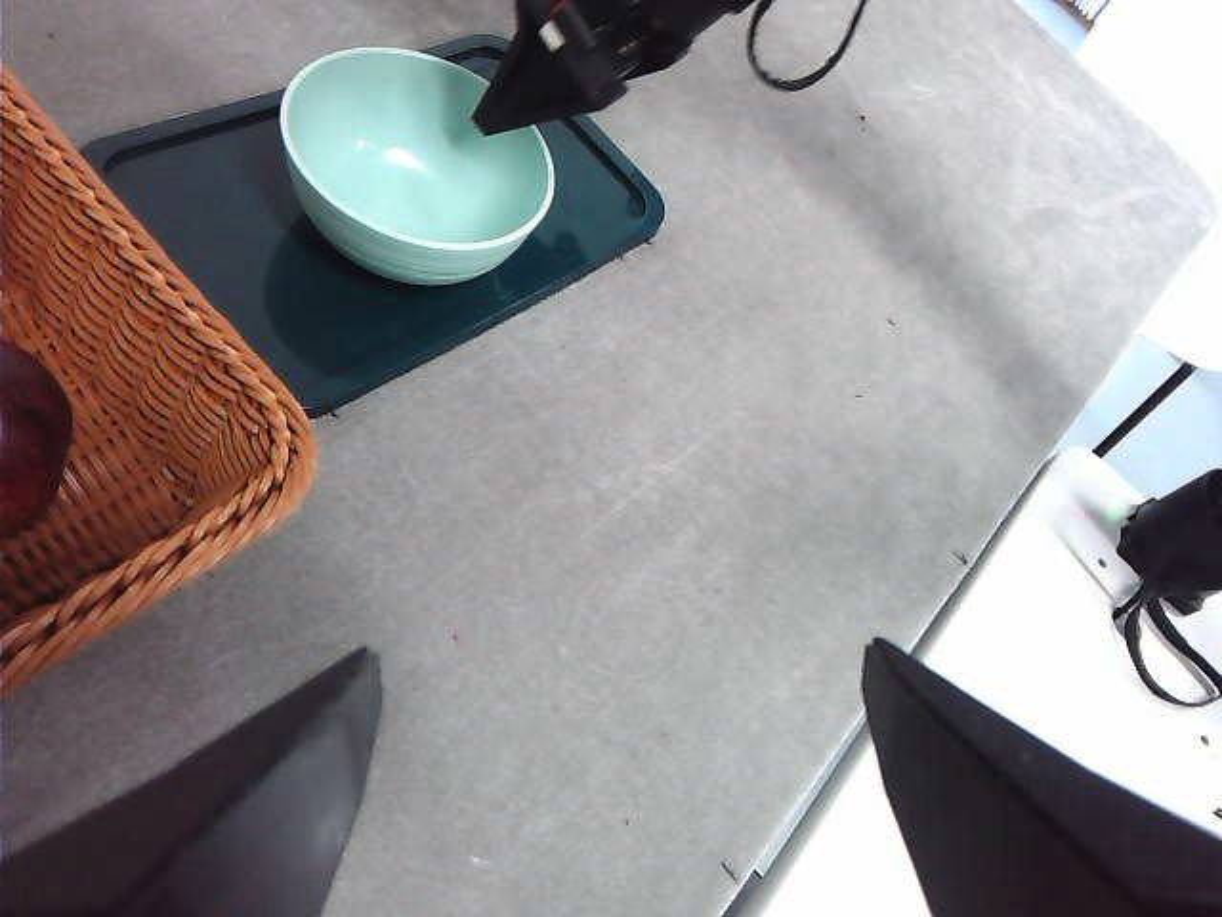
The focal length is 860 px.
Query: Would a person carrying the teal bowl at x=426, y=199 over to the basket at x=193, y=444 have to move it toward the right or the left side of the photo?
Result: Left.
Query: To get to the red apple, must the dark green tray at x=340, y=329 move right or left in the picture?
Result: Left.
Query: With respect to the dark green tray at x=340, y=329, where is the red apple in depth from the camera: farther or closer?
Result: Closer.
Query: Looking at the red apple, would the teal bowl at x=426, y=199 have to come closer to the camera or go farther from it to end up there?
Result: Closer.
Query: Is the teal bowl at x=426, y=199 too wide for fingers limited to a 30cm opening?
Result: No.
Query: If someone slid the red apple over to the teal bowl at x=426, y=199, would it travel up or down in the frame?
Result: Up.
Query: The basket at x=193, y=444 doesn't move. Which direction in the frame, up or down, does the teal bowl at x=426, y=199 have to travel to reach it?
Result: Down.
